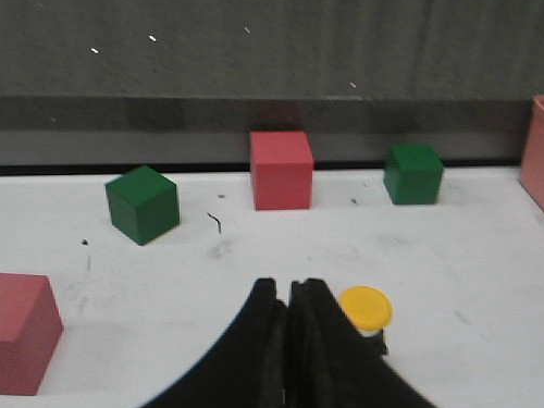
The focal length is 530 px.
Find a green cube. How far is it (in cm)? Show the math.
Pixel: (144, 198)
Edge pixels: (111, 220), (176, 188)
Size in the image = sqrt((176 - 111)^2 + (220 - 188)^2) = 72 px
Actual size: about 7.2 cm
Distance = focal length * actual size / size in the image = 530 * 7.2 / 72 = 53.0 cm
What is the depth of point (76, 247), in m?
0.50
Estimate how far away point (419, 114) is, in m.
0.60
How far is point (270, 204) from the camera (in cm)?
55.8
